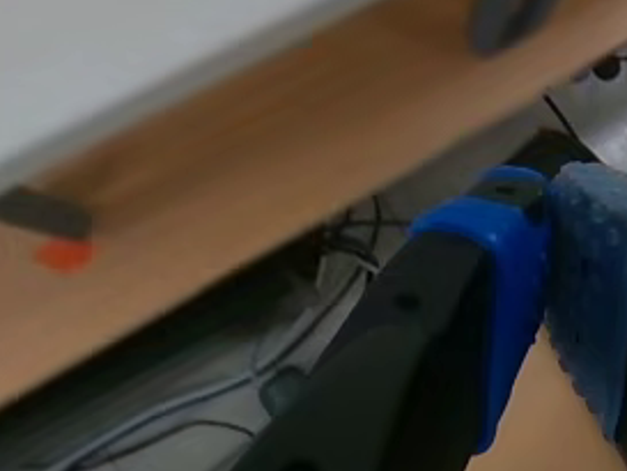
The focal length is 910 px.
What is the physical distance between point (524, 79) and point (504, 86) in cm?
1.2

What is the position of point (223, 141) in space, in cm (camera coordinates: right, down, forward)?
(-4.5, -4.9, 47.7)

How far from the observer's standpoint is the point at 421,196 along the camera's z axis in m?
1.171

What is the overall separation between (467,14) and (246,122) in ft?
0.426

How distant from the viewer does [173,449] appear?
4.126ft

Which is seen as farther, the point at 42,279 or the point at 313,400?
the point at 42,279

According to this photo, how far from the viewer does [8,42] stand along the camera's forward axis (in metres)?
0.254

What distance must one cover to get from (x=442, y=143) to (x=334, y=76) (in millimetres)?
67

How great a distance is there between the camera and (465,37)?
1.552 feet

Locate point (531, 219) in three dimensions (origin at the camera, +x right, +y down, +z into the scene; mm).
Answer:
(29, -2, 118)

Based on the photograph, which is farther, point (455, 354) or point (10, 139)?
point (10, 139)

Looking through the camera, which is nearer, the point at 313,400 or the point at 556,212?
the point at 313,400

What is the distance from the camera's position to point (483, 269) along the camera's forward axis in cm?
10.2

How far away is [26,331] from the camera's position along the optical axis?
47.8 centimetres

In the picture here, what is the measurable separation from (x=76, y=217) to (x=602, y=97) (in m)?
0.932

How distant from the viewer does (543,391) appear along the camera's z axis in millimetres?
443

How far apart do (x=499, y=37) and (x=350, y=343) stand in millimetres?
382

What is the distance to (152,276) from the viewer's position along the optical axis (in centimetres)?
47.5

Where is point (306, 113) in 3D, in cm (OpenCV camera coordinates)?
(-0.3, -6.4, 47.5)

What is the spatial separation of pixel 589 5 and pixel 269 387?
78.7 cm

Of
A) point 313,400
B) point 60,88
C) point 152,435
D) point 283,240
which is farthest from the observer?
point 152,435

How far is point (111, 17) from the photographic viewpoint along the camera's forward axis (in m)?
0.253

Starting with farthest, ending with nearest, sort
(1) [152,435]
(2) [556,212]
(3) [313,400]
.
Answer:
(1) [152,435], (2) [556,212], (3) [313,400]
